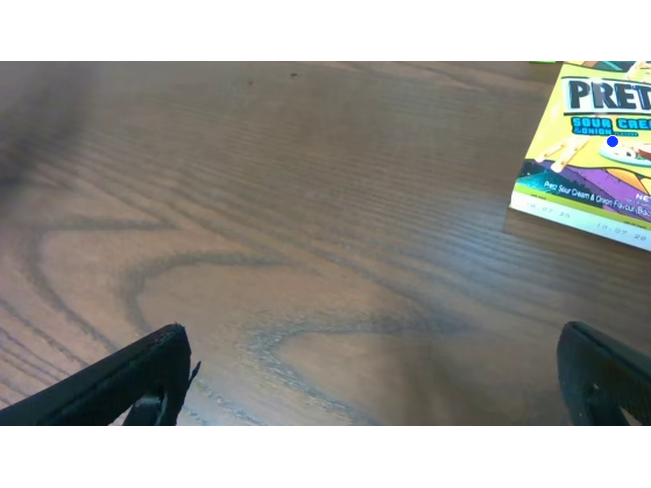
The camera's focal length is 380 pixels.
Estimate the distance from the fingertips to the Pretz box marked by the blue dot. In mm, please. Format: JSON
{"result_mm": 190}

